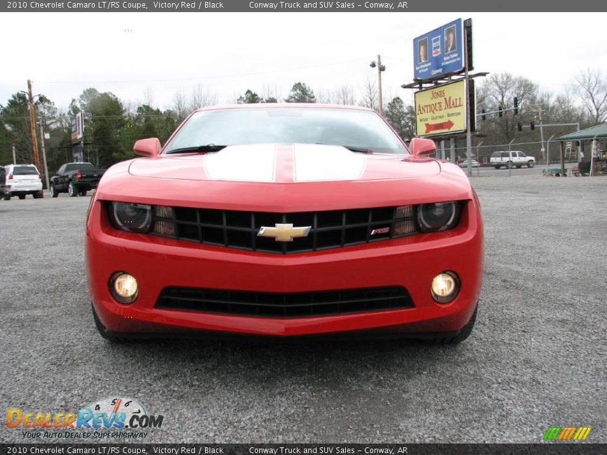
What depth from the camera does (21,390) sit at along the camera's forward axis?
6.39 feet

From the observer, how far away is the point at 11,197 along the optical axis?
1033 inches

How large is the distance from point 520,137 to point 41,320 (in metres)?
67.9

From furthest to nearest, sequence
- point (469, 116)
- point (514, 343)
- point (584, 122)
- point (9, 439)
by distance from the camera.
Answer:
1. point (584, 122)
2. point (469, 116)
3. point (514, 343)
4. point (9, 439)

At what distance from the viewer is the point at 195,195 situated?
1899mm

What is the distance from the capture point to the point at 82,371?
212 cm

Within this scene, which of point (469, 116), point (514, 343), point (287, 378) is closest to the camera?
point (287, 378)

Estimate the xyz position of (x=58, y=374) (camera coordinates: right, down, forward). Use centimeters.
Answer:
(-112, 67, 210)

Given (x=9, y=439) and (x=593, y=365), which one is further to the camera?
(x=593, y=365)

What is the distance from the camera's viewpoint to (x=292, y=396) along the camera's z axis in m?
1.90

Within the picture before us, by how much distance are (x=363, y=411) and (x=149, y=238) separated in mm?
1115

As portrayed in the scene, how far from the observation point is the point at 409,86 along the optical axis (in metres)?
34.2

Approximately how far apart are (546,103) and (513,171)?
30.1 m

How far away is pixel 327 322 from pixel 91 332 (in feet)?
5.05

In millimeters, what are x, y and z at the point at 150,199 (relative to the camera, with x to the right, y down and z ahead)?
(-643, -119, 1938)

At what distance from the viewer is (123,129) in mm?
55233

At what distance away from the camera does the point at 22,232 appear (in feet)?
23.7

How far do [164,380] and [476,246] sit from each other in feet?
4.89

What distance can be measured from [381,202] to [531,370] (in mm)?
1095

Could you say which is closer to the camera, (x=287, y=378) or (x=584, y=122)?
(x=287, y=378)

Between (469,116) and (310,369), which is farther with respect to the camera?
(469,116)

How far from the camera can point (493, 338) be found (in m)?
2.55

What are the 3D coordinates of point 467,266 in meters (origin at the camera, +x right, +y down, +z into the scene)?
(0.70, 0.17, 1.98)
